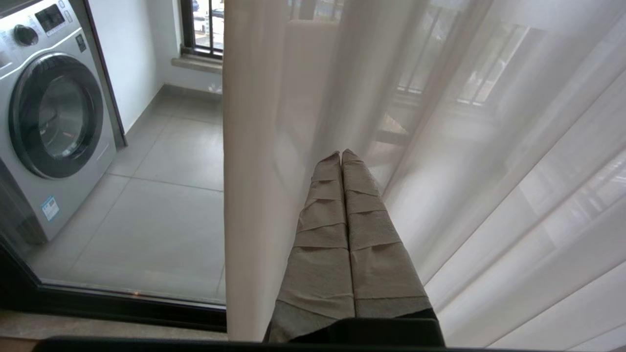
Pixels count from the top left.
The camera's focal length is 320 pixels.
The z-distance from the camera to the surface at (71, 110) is 121 cm.
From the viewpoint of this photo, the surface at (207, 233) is 146 cm away.
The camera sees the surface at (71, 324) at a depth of 108 cm.
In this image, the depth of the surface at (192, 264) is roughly 135 cm.
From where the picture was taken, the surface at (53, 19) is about 106 cm away.
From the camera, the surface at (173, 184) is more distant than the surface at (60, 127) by 43 cm.
